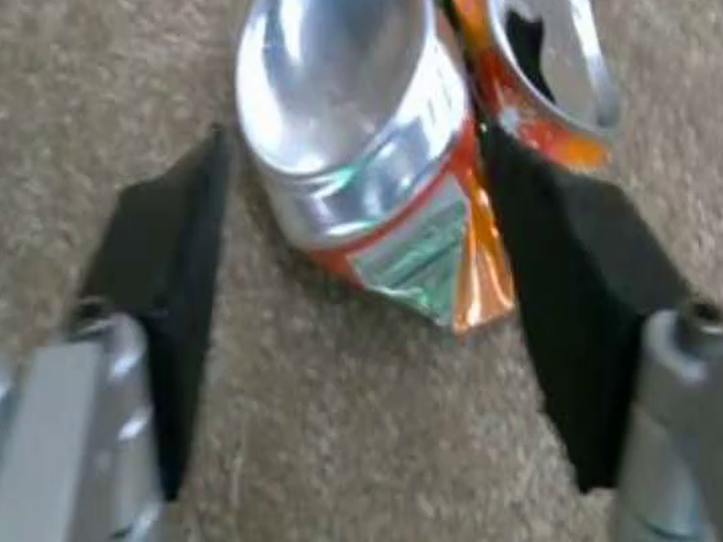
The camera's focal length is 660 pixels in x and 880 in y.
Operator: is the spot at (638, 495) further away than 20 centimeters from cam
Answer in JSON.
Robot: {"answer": false}
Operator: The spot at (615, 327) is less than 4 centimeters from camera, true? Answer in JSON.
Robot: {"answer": false}
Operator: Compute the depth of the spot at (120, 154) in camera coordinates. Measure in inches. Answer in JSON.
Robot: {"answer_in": 6.7}
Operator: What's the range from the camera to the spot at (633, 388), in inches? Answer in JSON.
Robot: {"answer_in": 3.6}
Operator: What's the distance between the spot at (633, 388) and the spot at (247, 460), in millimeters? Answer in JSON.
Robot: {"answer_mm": 96}
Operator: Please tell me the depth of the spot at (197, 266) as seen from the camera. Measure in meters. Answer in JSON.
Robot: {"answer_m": 0.102}
